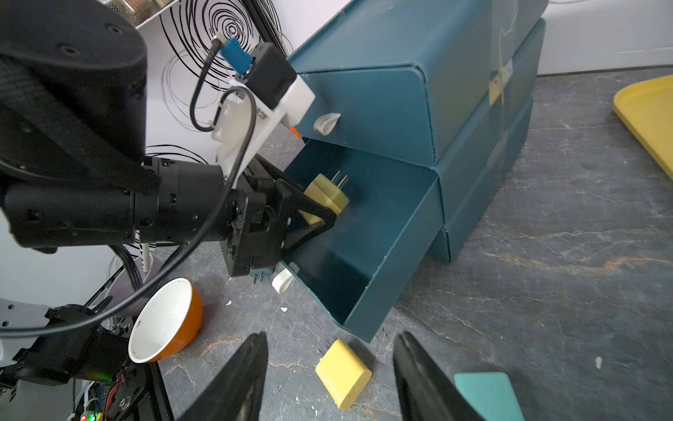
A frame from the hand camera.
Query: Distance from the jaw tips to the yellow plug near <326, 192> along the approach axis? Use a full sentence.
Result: Counting only the direction the gripper points, the yellow plug near <326, 192> is ahead of the jaw tips by 166 mm.
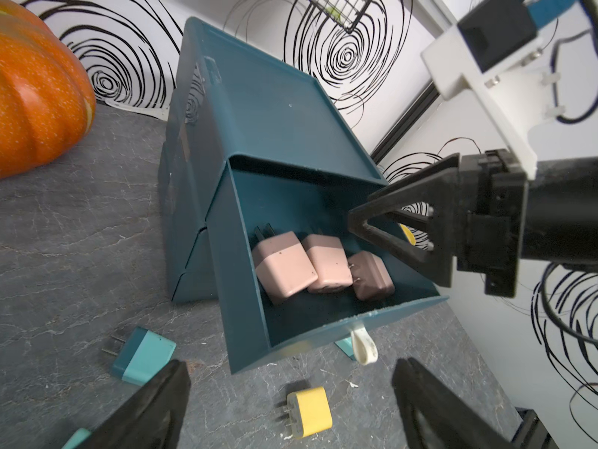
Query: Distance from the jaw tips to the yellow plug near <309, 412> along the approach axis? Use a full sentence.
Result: Counting only the direction the gripper points, the yellow plug near <309, 412> is ahead of the jaw tips by 106 mm.
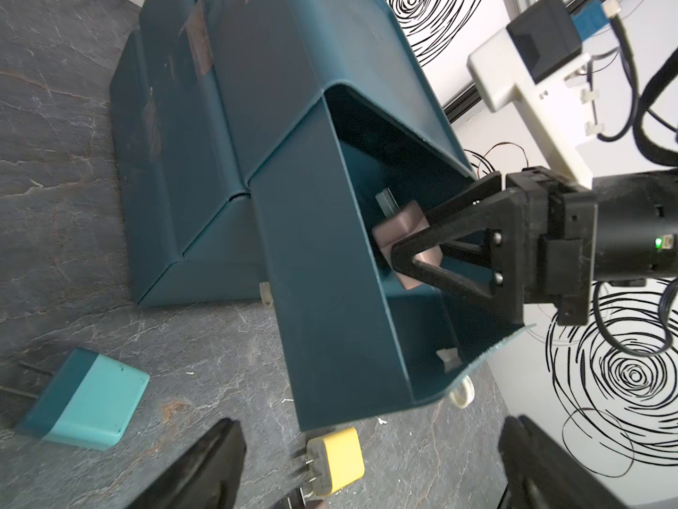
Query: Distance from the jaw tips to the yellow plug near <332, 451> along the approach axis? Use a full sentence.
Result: Counting only the direction the gripper points, the yellow plug near <332, 451> is ahead of the jaw tips by 113 mm.
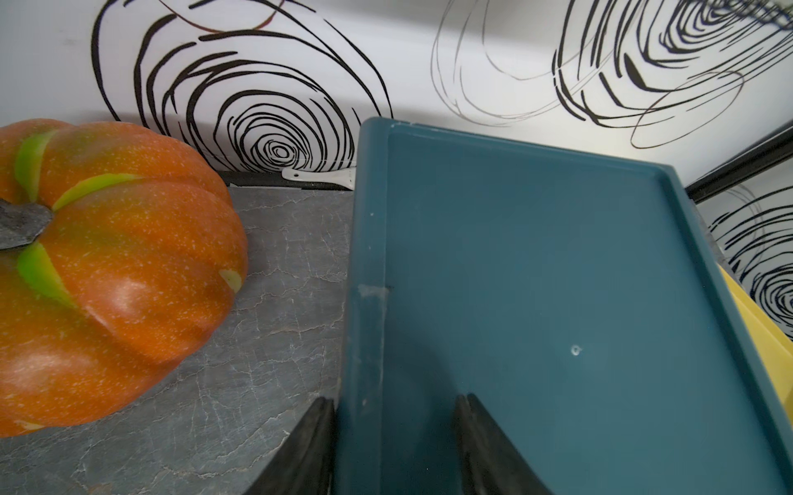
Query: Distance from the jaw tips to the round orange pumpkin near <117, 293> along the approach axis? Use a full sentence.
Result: Counting only the direction the gripper points, the round orange pumpkin near <117, 293> is ahead of the jaw tips by 80 mm.
